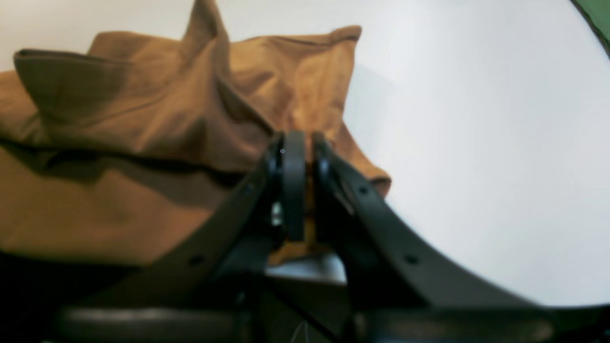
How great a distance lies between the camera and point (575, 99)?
20.5 centimetres

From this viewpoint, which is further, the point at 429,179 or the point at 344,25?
the point at 344,25

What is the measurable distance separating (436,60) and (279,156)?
20.3 cm

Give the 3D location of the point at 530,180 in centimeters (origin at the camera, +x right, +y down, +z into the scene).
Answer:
(15.1, 0.6, 17.4)

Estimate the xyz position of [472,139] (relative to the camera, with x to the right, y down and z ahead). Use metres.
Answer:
(0.123, -0.024, 0.191)

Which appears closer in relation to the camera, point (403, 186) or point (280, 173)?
point (280, 173)

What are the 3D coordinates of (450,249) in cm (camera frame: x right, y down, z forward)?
(8.6, 4.6, 15.5)

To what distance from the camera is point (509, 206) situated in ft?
0.548

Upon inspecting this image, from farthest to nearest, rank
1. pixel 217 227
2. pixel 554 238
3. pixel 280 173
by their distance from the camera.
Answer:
1. pixel 554 238
2. pixel 280 173
3. pixel 217 227

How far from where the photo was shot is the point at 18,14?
300mm

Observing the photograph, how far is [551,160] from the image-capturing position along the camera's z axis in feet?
0.594

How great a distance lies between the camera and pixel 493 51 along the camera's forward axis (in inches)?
9.25

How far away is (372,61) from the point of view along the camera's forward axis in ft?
0.774

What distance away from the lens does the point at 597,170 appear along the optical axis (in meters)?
0.175

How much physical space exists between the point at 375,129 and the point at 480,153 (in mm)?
75

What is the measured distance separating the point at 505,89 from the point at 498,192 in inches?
3.86

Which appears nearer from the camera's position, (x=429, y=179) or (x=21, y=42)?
(x=429, y=179)

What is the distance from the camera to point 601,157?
0.591 feet

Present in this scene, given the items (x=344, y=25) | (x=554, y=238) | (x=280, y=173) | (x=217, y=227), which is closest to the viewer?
(x=217, y=227)

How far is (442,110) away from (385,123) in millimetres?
48

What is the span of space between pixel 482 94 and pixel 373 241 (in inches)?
8.33

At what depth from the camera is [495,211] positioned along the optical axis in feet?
0.543

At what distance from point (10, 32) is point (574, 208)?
0.545 metres
